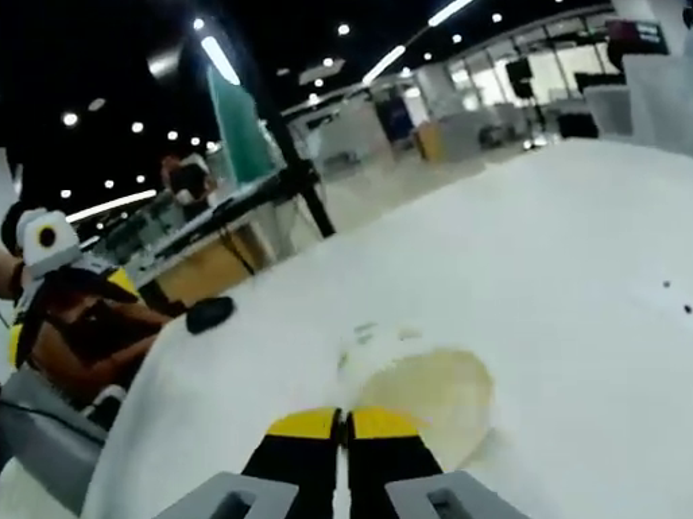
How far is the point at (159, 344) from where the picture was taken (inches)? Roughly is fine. 17 inches.
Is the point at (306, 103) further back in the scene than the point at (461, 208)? Yes.
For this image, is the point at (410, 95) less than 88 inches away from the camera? No.
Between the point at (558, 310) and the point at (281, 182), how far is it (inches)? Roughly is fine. 22 inches.
